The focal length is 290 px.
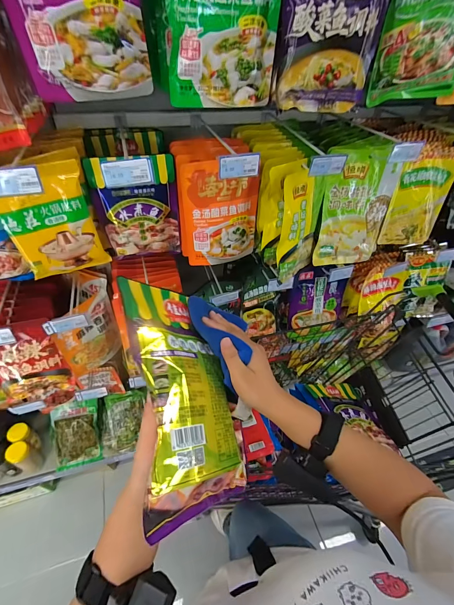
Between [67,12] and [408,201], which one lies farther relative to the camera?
[408,201]

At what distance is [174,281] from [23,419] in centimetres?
88.1

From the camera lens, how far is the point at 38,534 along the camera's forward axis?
1.25 meters

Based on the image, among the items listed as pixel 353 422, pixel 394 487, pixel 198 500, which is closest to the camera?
pixel 198 500

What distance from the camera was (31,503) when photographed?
49.15 inches

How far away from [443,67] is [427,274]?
0.68m

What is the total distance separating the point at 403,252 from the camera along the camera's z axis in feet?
3.46

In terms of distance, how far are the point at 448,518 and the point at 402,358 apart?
4.431ft

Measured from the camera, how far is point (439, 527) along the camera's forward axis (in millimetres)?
275

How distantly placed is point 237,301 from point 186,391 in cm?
68.4

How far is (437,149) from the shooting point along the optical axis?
0.77 metres

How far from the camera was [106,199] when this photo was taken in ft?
2.15

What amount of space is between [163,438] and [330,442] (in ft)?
0.69

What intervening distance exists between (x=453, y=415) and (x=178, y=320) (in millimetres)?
711

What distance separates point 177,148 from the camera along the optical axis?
0.65m

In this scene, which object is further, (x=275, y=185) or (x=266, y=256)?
(x=266, y=256)

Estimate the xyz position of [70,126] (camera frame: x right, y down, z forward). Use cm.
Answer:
(-38.5, -43.5, 72.1)

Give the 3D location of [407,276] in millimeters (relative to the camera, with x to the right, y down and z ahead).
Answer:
(644, -92, 1040)

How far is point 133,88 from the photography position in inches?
20.23

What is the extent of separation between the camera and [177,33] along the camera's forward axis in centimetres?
45.0

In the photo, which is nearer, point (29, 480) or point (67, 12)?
point (67, 12)

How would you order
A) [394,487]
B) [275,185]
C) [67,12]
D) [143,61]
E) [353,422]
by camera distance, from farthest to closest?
[353,422] > [275,185] > [143,61] > [67,12] > [394,487]

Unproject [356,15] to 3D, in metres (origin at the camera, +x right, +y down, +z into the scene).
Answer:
(0.209, -0.465, 0.473)
